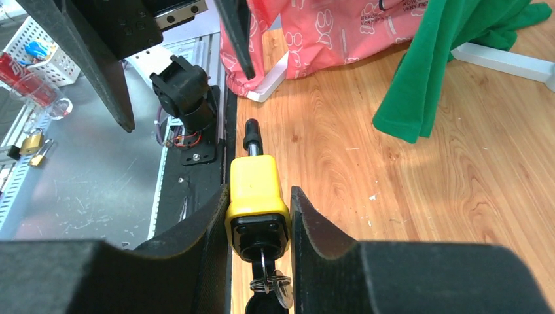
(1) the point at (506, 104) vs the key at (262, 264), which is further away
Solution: It would be the point at (506, 104).
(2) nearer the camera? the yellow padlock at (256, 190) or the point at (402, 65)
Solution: The nearer one is the yellow padlock at (256, 190).
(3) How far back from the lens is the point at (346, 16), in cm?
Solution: It's roughly 50.3 centimetres from the lens.
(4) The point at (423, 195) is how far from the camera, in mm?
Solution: Around 416 millimetres.
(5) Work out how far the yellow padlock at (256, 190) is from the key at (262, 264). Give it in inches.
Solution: Around 1.2 inches.
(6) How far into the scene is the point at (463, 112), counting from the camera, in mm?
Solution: 472 millimetres.
